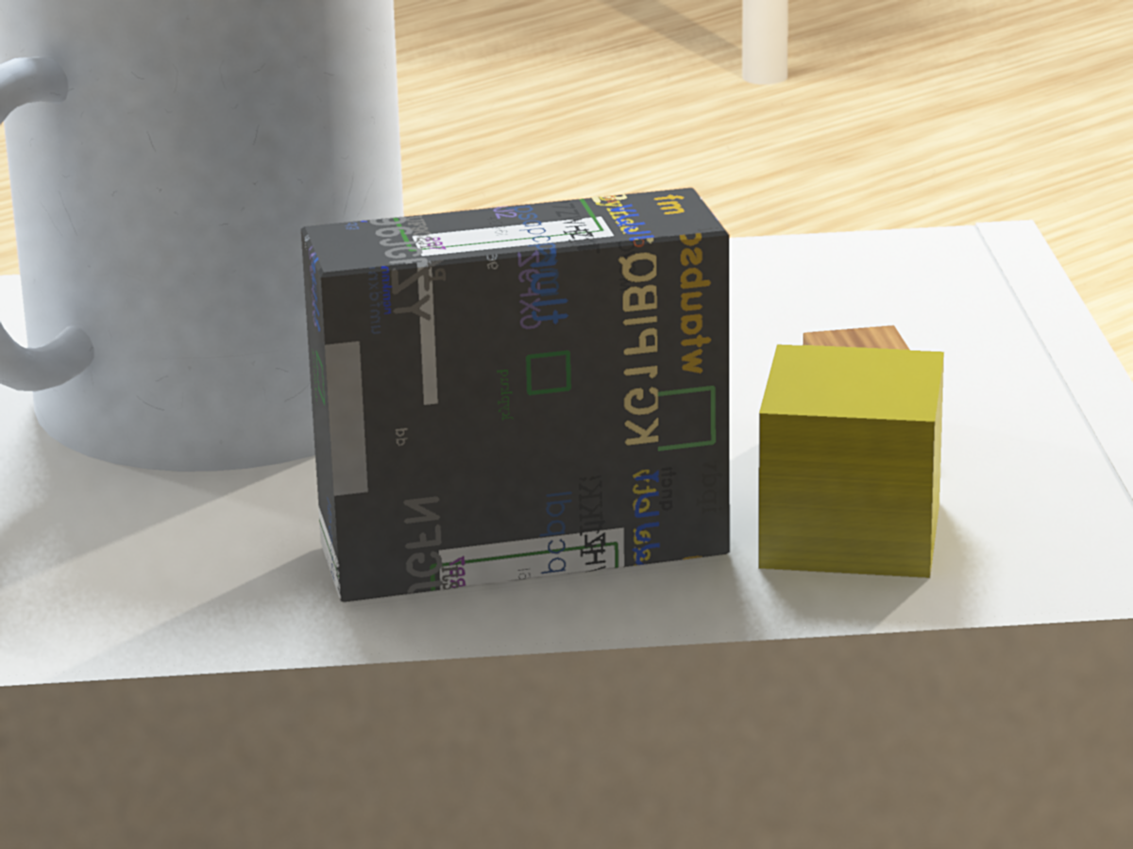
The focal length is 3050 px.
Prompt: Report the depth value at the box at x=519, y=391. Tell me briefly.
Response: Roughly 632mm from the viewpoint.

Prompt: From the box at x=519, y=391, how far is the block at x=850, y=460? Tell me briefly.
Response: Estimated: 71mm.

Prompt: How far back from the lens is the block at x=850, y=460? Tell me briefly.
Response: Around 640mm.

